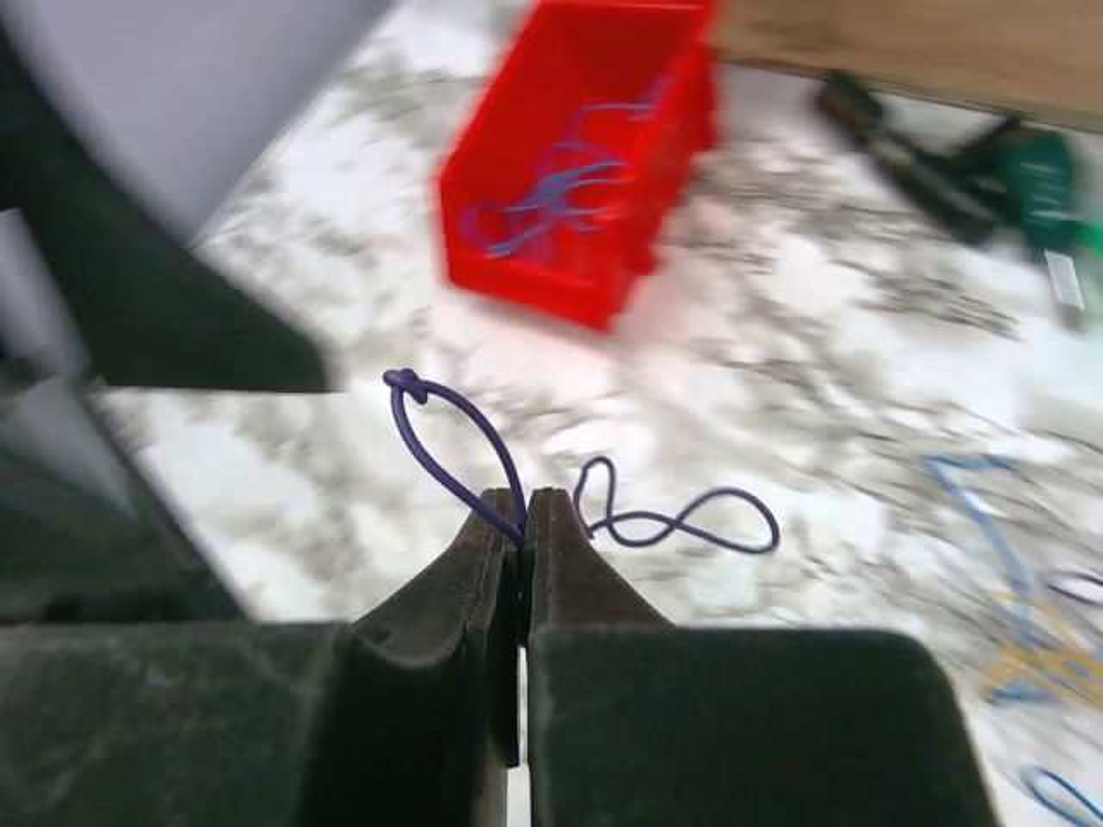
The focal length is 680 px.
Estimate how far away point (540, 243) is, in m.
0.433
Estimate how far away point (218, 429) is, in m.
0.491
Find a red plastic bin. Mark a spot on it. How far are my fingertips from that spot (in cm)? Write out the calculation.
Where the fingertips would meet: at (528, 506), depth ~ 14.9 cm
Red plastic bin: at (583, 52), depth ~ 42.0 cm
Ahead = object depth - fingertip depth = 42.0 - 14.9 = 27.1 cm
Right of the fingertips ~ 2.3 cm
Down from the fingertips ~ -24.8 cm
Straight-line distance = sqrt(ahead**2 + right**2 + down**2) = sqrt(27.1**2 + 2.3**2 + (-24.8)**2) = 36.8 cm
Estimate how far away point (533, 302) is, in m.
0.388
